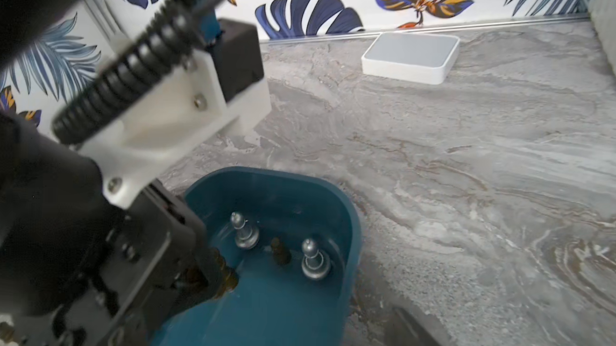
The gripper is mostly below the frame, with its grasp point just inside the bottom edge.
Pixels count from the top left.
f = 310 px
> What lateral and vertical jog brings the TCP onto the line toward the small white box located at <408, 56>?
Translate 177 mm to the right and 7 mm up.
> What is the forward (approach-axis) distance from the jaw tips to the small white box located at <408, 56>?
Around 350 mm forward.
